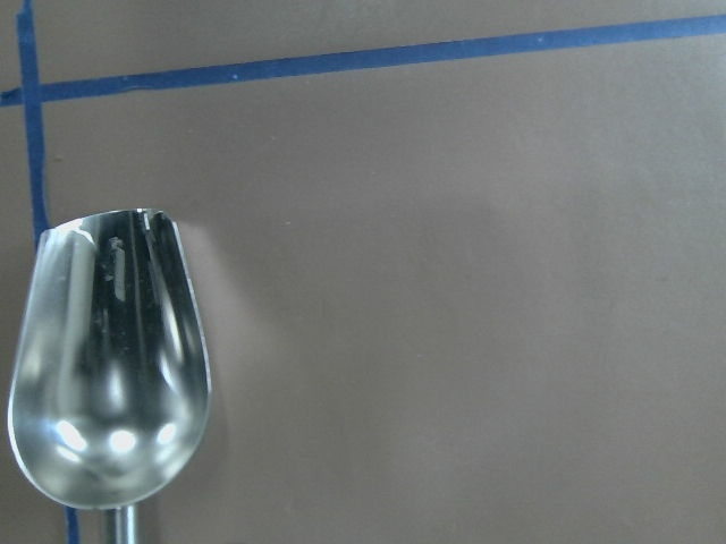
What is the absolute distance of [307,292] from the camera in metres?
0.294

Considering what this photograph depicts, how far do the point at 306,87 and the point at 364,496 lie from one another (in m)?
0.233

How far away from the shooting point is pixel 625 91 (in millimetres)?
294

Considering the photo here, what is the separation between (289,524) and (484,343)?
15.0cm

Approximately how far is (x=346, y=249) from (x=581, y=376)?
151 millimetres

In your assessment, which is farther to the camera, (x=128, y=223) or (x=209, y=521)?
(x=209, y=521)

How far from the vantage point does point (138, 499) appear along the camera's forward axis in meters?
0.277

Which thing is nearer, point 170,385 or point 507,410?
point 170,385

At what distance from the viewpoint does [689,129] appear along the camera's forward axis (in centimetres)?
29.5

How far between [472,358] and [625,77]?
18.0 cm

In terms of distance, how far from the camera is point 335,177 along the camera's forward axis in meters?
0.294

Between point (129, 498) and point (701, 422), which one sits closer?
point (129, 498)

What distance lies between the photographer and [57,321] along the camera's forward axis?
266mm

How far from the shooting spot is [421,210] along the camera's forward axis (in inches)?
11.59

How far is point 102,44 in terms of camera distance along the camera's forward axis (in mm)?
293

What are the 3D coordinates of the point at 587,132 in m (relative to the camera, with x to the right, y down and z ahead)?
(0.125, -0.078, 0.294)

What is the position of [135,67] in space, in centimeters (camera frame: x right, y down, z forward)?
(-12.8, -11.4, 29.3)

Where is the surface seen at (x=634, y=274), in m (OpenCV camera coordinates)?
(0.152, 0.003, 0.295)

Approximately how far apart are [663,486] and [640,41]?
0.828 ft

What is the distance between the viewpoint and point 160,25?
0.293m

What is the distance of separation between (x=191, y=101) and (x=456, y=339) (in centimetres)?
20.0
